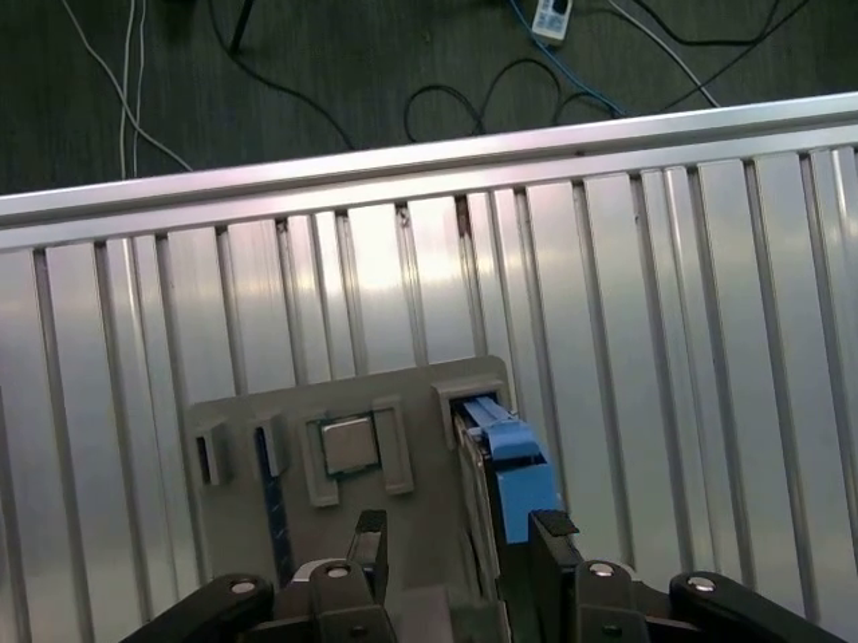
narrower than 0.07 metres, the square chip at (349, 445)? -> Yes
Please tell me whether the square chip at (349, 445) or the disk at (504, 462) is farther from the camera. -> The square chip is further away.
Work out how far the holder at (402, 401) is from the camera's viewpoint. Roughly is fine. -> It's roughly 34 centimetres from the lens.
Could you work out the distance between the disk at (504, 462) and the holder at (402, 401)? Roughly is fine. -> 15 centimetres or so.
